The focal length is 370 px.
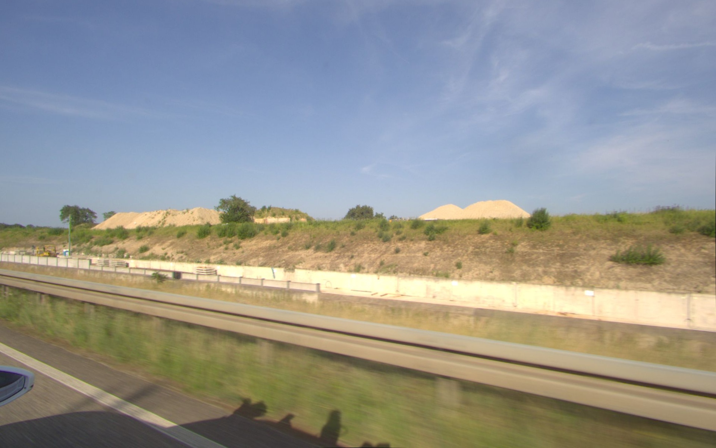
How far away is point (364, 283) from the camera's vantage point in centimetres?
3498

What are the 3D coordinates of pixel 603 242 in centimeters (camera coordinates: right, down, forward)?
(2535, 117, 3779)

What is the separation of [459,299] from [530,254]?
544 inches

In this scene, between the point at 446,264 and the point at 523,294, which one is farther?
the point at 446,264

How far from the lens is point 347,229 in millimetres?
58106

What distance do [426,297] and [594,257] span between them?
59.4ft

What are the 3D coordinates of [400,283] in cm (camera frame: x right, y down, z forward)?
(383, 459, 3305)

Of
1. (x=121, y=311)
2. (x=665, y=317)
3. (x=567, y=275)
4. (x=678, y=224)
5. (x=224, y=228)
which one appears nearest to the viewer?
(x=121, y=311)

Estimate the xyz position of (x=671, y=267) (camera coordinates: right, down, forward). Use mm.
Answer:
(27230, 3093, 31852)

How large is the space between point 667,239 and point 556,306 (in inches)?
742

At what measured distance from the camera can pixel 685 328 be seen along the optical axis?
22.3 meters

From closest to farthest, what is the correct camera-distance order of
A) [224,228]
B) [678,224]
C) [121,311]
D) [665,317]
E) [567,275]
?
[121,311]
[665,317]
[567,275]
[678,224]
[224,228]

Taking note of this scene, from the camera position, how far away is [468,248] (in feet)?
143

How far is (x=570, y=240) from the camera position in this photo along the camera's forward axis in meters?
39.7

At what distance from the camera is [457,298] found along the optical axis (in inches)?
1194

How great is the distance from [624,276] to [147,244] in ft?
268

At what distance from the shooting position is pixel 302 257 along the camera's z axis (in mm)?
52444

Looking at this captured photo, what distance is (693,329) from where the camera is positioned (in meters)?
22.1

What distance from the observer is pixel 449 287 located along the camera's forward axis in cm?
3064

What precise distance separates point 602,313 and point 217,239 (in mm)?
62045

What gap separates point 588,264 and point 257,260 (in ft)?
139

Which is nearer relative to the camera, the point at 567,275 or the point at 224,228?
the point at 567,275

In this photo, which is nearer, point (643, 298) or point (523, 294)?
point (643, 298)
